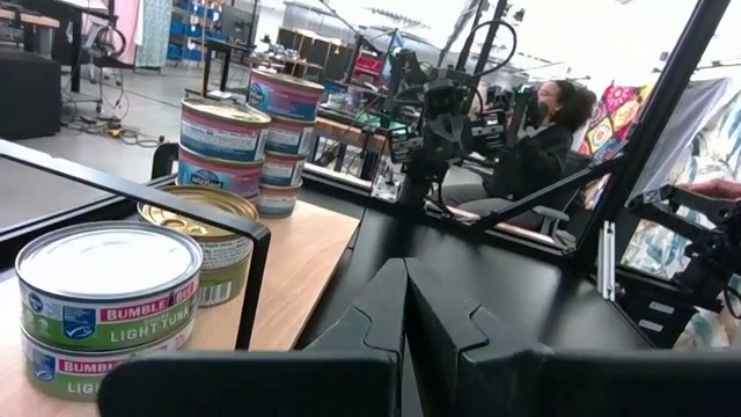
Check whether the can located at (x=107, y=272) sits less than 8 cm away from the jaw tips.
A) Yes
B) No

B)

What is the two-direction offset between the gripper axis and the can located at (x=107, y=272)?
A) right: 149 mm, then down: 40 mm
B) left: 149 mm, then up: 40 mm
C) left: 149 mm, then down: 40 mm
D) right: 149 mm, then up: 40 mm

C)

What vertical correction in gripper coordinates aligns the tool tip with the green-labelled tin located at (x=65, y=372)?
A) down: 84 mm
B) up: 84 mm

A)

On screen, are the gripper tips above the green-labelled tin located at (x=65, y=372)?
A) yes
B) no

A)

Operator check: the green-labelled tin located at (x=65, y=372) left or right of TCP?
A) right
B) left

B)

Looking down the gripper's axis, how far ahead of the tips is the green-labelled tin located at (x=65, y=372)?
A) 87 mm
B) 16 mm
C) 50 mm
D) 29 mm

C)

